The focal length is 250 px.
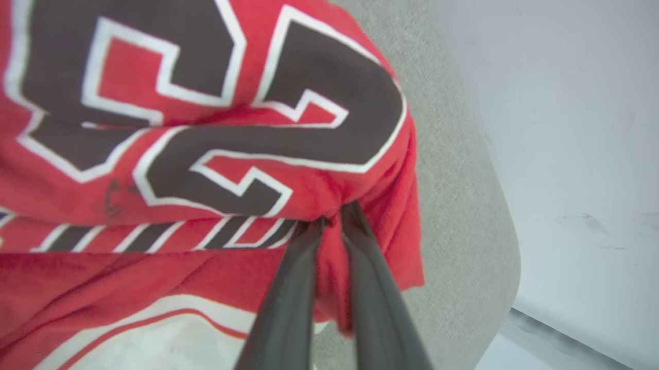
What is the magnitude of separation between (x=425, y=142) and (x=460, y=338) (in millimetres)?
246

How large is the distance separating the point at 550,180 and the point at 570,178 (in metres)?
0.031

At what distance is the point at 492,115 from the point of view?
1.343ft

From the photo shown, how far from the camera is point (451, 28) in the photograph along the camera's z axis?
0.356 m

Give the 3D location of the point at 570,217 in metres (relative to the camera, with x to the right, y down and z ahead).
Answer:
(0.445, 0.066, 0.444)

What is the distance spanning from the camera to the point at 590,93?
0.296m

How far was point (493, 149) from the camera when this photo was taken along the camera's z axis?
456mm

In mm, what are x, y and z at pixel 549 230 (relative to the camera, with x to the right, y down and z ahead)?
(456, 100, 500)

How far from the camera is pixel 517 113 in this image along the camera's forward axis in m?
0.381

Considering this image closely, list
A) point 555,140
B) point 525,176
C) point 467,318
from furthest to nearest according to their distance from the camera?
1. point 525,176
2. point 555,140
3. point 467,318

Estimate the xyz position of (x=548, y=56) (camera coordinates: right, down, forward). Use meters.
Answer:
(0.276, -0.157, 0.302)

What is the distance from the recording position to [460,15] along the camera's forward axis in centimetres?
33.7

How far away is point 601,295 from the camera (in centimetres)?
52.0

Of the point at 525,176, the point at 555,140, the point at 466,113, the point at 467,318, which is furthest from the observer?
the point at 525,176

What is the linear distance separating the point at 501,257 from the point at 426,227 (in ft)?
0.628

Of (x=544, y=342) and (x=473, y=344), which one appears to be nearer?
(x=473, y=344)

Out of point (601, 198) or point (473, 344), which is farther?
point (601, 198)

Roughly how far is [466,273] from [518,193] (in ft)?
1.073

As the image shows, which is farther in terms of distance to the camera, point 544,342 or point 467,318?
point 544,342

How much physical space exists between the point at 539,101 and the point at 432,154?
0.270 meters

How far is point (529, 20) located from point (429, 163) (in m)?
0.253

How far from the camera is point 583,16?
0.827 feet

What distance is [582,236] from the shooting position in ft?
1.485
